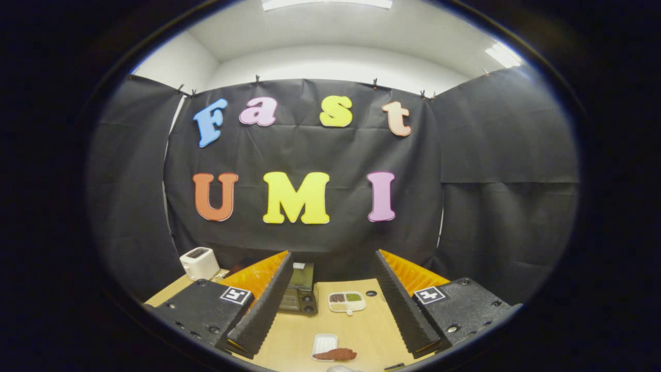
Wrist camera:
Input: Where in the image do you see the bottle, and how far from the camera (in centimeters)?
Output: Not visible.
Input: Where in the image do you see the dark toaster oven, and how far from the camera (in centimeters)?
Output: <298, 295>, 41.3 centimetres
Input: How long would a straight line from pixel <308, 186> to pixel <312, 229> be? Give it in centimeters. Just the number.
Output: 25.7
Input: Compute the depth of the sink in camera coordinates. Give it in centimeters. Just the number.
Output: No sink visible.
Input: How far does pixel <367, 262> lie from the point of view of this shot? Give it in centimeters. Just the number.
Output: 84.3
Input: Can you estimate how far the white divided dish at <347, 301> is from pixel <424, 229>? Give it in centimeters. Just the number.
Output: 63.7
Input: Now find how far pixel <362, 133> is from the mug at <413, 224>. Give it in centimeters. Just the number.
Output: Not visible.
